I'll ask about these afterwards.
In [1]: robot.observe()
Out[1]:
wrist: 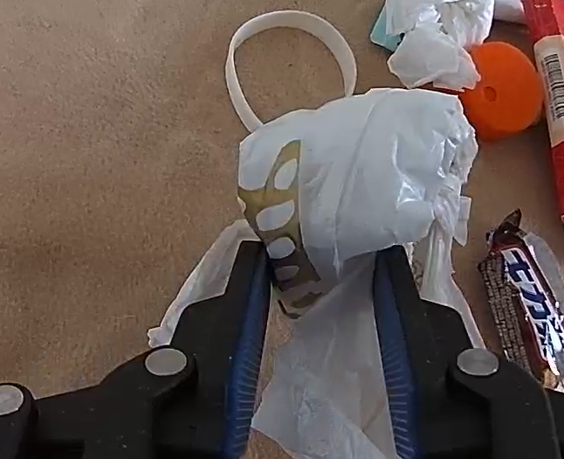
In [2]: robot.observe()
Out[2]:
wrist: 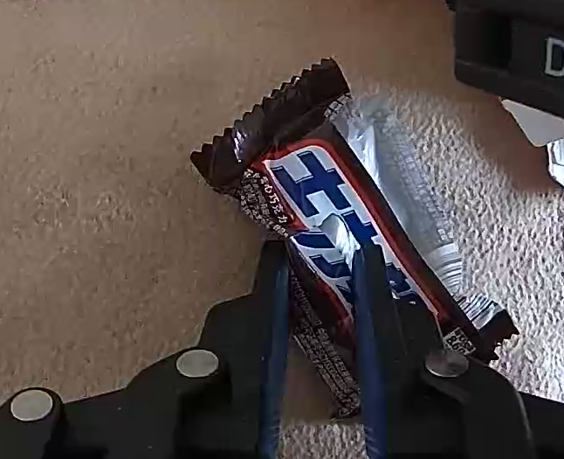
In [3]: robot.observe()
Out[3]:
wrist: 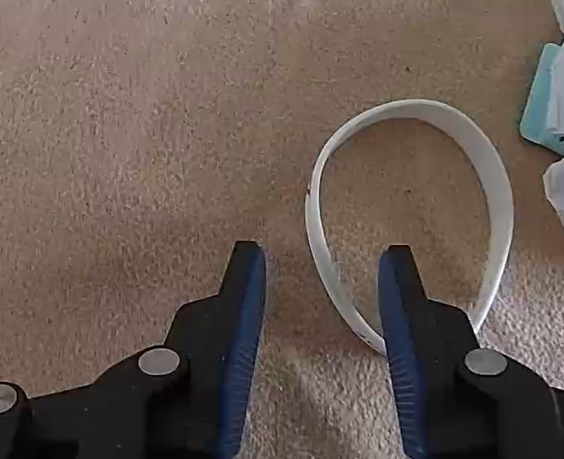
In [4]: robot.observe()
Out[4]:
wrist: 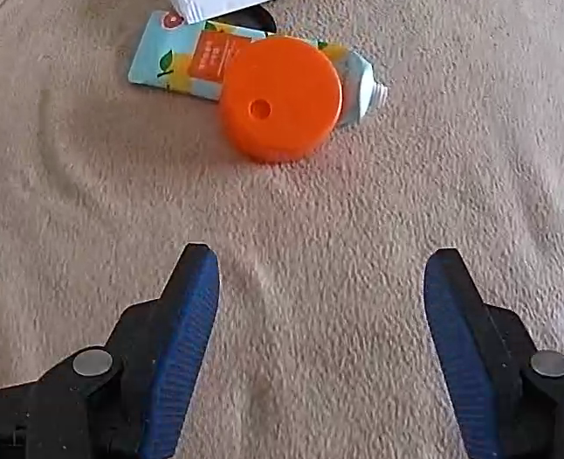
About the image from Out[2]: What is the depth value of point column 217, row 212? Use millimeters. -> 122
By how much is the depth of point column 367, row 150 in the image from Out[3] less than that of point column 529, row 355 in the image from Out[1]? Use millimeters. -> 48
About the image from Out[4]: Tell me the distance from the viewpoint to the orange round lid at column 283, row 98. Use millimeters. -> 186
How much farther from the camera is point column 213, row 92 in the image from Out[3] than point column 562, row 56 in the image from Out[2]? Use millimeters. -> 81
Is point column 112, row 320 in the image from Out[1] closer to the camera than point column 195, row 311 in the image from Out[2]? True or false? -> False
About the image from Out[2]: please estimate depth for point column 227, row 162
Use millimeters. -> 115
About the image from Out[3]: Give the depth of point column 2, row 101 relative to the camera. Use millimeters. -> 135
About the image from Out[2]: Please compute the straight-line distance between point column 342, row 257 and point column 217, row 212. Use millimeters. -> 31
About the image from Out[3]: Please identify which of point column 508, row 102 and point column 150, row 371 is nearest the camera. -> point column 150, row 371
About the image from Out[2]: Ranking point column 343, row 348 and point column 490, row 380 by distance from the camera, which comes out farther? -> point column 343, row 348
